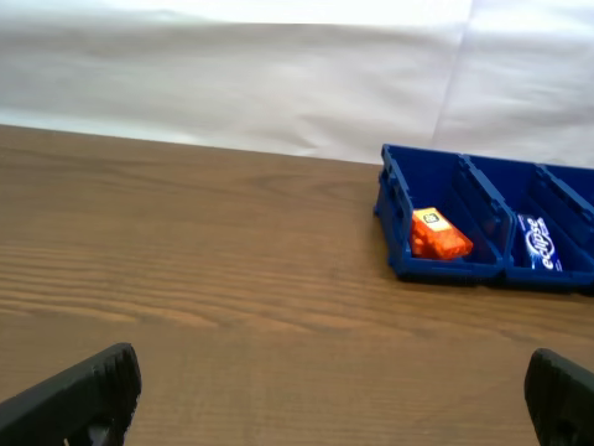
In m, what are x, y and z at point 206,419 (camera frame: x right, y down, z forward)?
(-0.057, 0.124, 0.257)

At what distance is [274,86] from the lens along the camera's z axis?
563 mm

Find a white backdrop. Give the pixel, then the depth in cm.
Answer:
[248, 74], 55.7 cm

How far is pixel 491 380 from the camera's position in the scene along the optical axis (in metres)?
0.296

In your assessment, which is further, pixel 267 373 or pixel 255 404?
pixel 267 373

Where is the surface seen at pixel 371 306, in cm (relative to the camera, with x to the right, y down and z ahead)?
(6.7, 7.5, 35.5)

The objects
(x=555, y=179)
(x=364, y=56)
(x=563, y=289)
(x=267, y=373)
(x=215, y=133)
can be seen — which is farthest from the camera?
(x=215, y=133)

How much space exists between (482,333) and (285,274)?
0.184m

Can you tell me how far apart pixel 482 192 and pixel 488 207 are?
21 millimetres

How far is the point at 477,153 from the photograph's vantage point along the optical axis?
0.605m

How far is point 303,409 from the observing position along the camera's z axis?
26.7 cm

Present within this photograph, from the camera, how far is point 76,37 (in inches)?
21.33

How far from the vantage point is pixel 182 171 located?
540 millimetres

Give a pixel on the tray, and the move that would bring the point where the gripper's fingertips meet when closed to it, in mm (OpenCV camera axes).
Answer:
[397, 211], offset (94, -48, 297)

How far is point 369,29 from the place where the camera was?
0.518 metres

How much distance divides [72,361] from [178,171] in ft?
0.988

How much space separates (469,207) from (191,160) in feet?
1.214

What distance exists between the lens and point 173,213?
45.3 cm

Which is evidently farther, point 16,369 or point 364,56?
point 364,56
